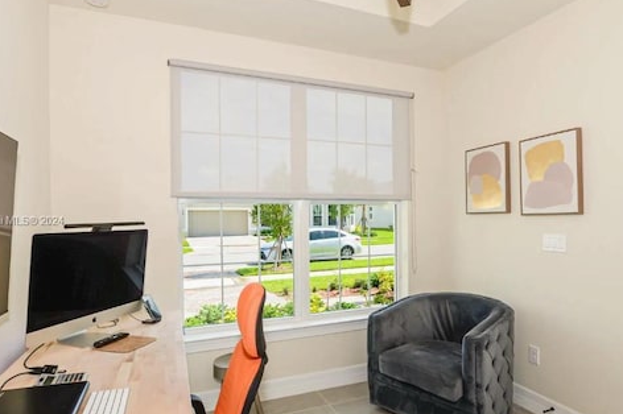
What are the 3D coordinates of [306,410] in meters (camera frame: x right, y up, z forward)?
(-0.03, -1.43, 2.73)

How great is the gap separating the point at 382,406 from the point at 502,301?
1186 millimetres

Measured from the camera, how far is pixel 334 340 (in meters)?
3.16

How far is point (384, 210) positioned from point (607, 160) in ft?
5.46

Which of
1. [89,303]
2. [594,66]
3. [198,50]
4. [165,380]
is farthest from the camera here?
[198,50]

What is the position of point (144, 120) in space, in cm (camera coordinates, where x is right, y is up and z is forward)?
(-111, 57, 271)

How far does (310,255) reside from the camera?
320 cm

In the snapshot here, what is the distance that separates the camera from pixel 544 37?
267cm

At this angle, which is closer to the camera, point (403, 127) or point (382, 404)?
point (382, 404)

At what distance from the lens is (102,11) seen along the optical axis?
2624 mm

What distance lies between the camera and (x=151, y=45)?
274 centimetres

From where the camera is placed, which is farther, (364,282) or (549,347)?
(364,282)

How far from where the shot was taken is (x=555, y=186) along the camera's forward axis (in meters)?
2.54

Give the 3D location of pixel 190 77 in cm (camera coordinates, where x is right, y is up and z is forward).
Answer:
(-83, 90, 282)

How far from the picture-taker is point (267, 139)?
300 cm

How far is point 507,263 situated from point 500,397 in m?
0.99

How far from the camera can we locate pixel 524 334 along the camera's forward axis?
276cm

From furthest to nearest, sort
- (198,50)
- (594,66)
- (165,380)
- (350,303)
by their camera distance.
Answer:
(350,303)
(198,50)
(594,66)
(165,380)

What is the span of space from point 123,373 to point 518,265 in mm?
2585

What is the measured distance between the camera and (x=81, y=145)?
8.41 ft

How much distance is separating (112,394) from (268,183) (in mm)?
1867

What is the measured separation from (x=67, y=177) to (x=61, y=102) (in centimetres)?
46

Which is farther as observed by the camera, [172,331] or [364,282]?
[364,282]
